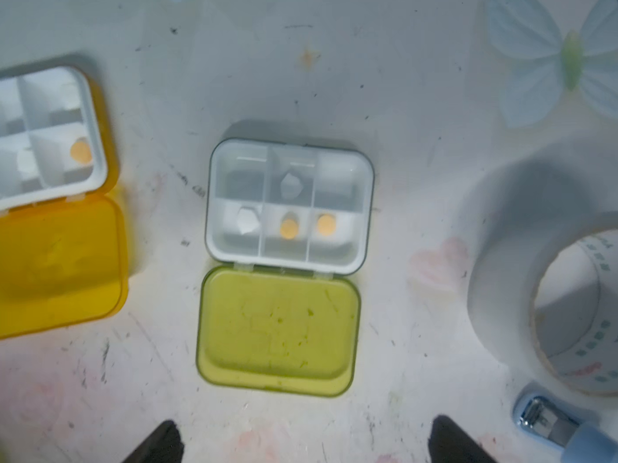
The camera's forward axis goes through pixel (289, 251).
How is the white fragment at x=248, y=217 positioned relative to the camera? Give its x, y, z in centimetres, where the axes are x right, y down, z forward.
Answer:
(-2.9, -2.4, 17.9)
